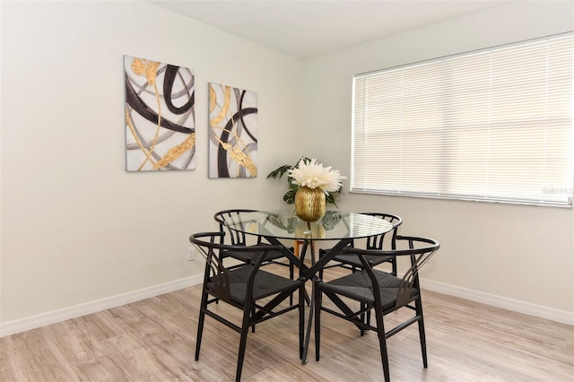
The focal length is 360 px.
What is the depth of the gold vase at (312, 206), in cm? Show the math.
Edge pixels: (308, 187), (308, 223)
Actual size ≈ 25.2 cm
Size in the image = 223 - 187 = 36 px
Distance from the camera = focal length × actual size / size in the image = 360 × 25.2 / 36 = 252.0 cm
